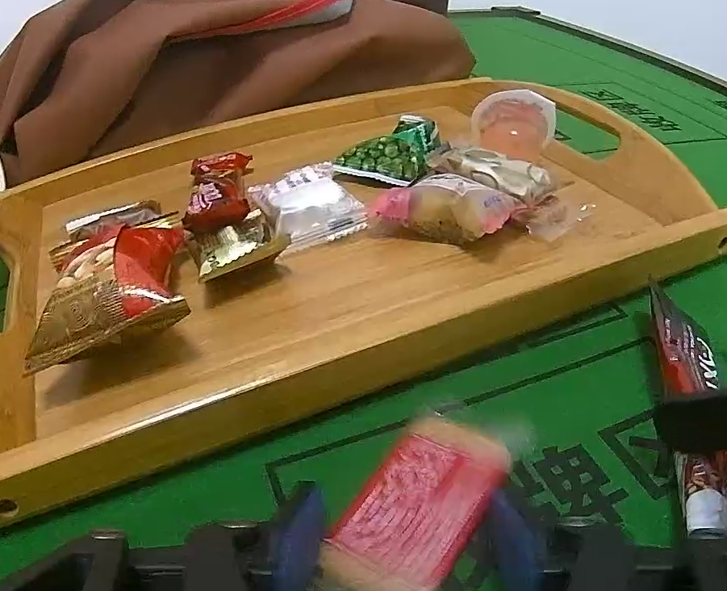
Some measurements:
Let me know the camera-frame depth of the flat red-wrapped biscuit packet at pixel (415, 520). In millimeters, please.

Estimated at 150 mm.

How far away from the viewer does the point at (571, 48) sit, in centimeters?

68.9 cm from the camera.

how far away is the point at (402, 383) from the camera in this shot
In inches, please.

I'd say 8.5 in.

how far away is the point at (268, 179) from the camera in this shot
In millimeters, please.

Close to 348 mm.

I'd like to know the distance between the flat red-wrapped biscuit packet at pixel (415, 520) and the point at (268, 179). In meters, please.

That's roughly 0.246 m.

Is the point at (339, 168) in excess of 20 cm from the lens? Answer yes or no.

yes

